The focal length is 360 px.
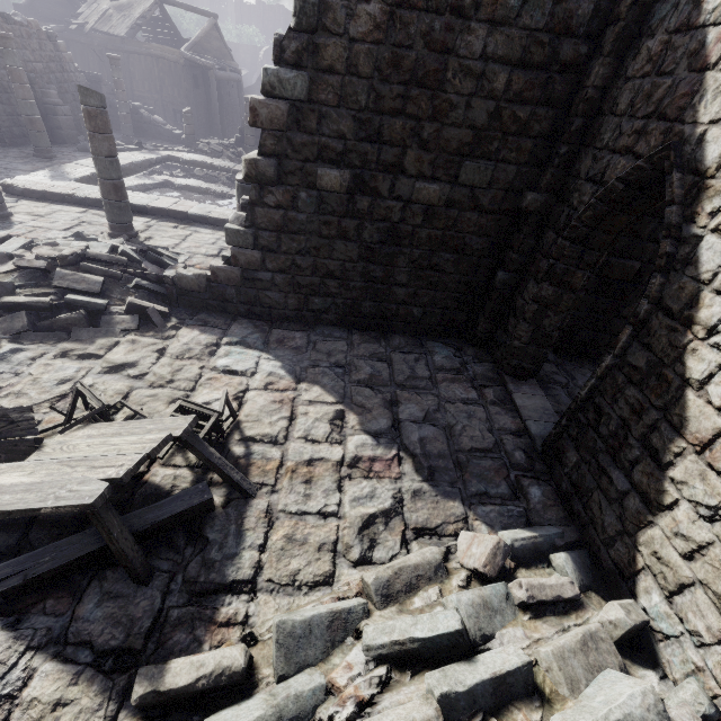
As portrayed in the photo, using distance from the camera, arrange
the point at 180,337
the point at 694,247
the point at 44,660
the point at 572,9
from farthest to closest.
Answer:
1. the point at 180,337
2. the point at 572,9
3. the point at 694,247
4. the point at 44,660

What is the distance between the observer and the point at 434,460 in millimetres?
5438

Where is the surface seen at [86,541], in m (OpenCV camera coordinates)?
(-2.76, 1.82, 3.63)

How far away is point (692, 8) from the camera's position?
4023mm

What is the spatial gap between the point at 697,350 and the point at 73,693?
6.33 metres

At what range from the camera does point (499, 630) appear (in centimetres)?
331

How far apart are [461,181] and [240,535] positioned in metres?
6.39

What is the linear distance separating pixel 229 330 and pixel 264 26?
303 feet

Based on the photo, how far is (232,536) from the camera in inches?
163

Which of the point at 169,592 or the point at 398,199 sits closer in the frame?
the point at 169,592

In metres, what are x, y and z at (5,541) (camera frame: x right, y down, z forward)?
(-3.68, 1.87, 3.73)

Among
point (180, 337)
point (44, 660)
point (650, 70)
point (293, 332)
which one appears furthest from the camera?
point (293, 332)

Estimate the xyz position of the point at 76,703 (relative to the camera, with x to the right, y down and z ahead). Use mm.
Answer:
(-2307, 2782, 2924)

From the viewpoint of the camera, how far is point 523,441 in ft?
19.7

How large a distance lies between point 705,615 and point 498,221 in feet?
19.8

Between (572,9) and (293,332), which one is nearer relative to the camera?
(572,9)

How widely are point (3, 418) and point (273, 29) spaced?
94.3 metres

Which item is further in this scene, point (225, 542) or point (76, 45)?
point (76, 45)

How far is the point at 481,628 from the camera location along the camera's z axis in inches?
127

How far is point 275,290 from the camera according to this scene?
7574 millimetres

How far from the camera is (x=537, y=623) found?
3465 millimetres

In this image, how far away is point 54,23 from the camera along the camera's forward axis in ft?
90.1

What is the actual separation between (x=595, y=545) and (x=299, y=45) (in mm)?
7948
